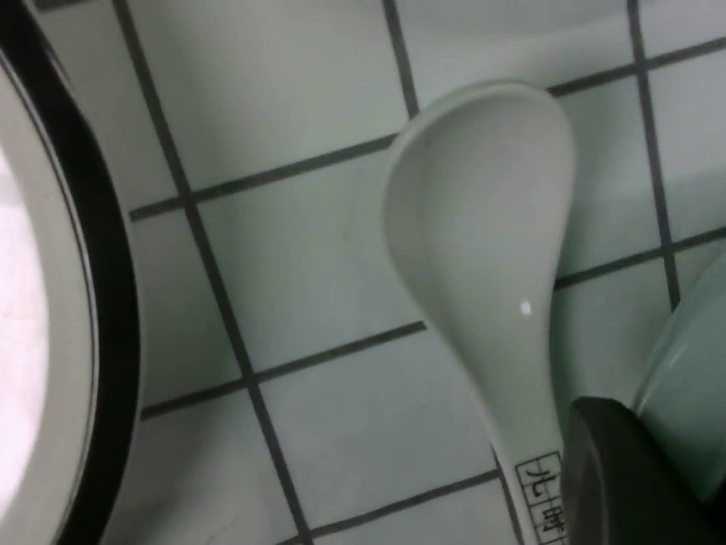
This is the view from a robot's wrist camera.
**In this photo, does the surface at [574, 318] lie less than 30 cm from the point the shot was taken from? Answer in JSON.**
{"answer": true}

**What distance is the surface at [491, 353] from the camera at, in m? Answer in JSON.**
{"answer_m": 0.143}

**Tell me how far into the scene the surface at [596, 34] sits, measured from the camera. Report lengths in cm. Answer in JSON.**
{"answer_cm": 13.5}

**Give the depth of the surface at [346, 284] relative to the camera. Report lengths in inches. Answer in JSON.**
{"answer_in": 5.5}

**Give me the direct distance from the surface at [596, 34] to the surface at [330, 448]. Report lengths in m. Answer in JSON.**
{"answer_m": 0.100}

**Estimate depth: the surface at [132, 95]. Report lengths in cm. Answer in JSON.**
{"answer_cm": 12.5}

